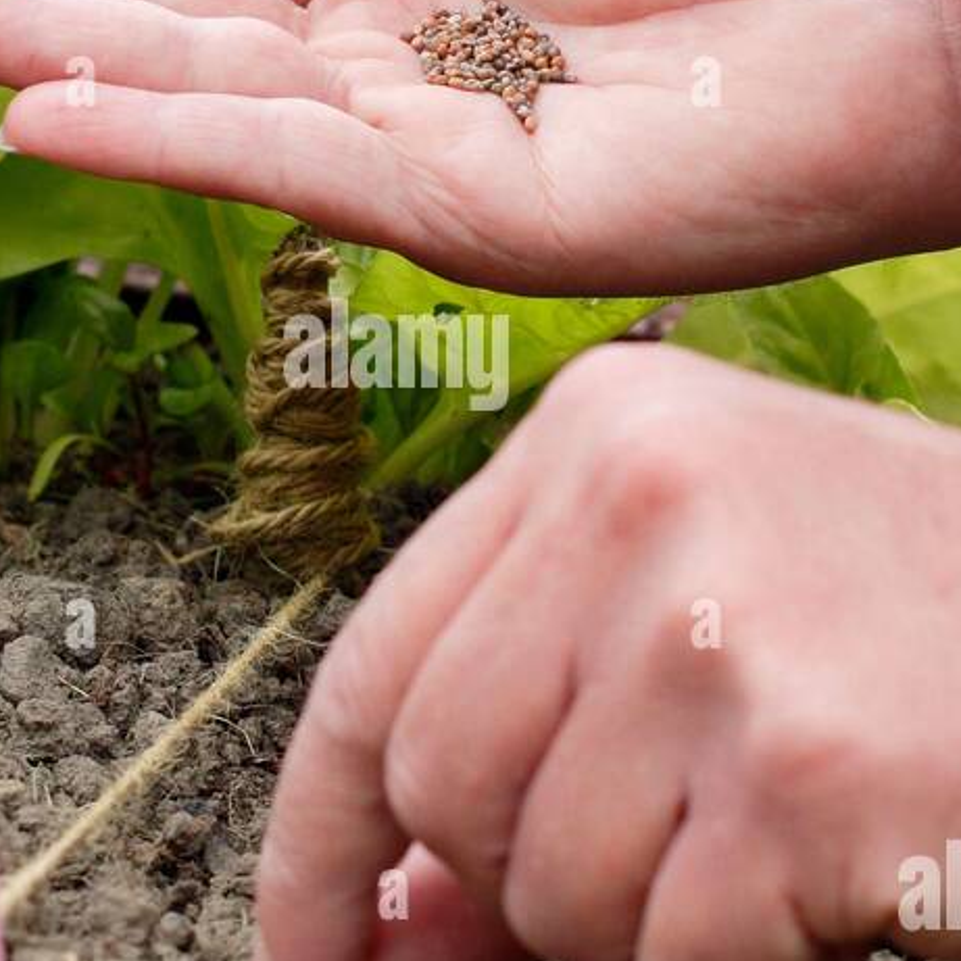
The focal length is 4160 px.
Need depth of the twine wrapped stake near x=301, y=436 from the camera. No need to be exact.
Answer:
747 mm
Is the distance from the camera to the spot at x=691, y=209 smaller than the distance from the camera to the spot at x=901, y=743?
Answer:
no
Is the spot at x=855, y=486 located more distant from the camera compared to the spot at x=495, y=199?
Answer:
no
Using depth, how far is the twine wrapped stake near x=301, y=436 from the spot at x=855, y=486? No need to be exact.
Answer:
186 mm
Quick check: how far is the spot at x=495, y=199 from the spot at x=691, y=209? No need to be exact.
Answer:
35 mm
